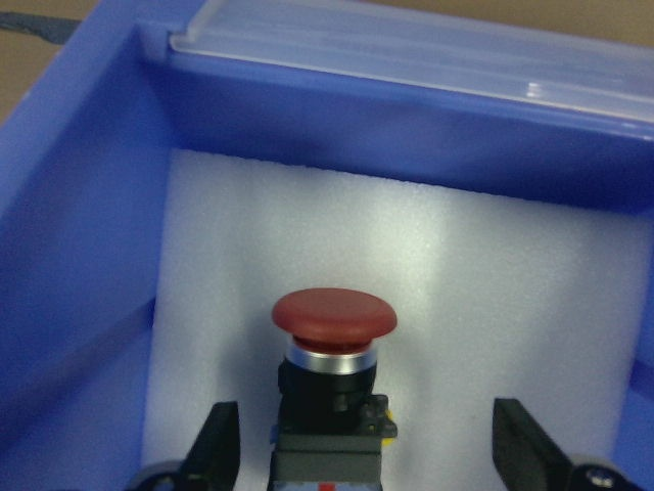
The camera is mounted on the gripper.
To aim straight at the red button located at x=328, y=319, how far up or down in the end effector's frame should the gripper travel?
=> up 0.039 m
The gripper needs to line up with the red button located at x=328, y=319; what side-to-side move does that take?
=> left 0.012 m
What distance separates the red button located at x=328, y=319 from the camera?
=> 0.137 m
